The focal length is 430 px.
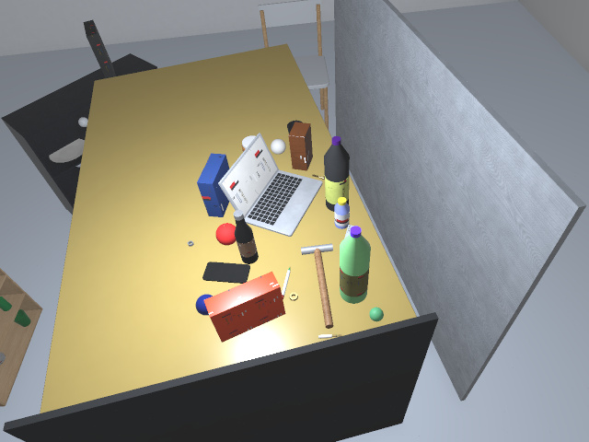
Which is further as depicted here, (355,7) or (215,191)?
(355,7)

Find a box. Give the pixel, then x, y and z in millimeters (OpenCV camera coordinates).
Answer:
(301, 145), at (27, -296, 1687)

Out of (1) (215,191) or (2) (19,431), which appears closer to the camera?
(2) (19,431)

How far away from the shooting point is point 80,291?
147.4cm

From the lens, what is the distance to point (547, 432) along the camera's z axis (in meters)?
1.796

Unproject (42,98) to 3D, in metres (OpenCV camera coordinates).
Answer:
(-1.469, -0.717, 2.492)

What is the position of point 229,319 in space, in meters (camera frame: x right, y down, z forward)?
(-0.187, 0.283, 1.233)

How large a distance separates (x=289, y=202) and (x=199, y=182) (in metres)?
0.352

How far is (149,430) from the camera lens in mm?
1274

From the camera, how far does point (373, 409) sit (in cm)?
162.4

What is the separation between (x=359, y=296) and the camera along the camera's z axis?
1.323m

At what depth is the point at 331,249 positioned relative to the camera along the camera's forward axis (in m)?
1.479

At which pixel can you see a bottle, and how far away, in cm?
(245, 239), 139.0 cm

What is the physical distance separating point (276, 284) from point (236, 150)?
86.4cm

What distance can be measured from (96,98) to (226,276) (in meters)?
1.461

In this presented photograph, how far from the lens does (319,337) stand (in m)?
1.279

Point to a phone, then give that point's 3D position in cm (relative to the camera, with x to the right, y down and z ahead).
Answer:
(226, 273), at (-23.2, 17.8, 146.3)

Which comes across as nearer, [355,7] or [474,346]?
[474,346]

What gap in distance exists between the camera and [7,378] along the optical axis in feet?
7.059

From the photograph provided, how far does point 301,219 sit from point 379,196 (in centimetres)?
93.8
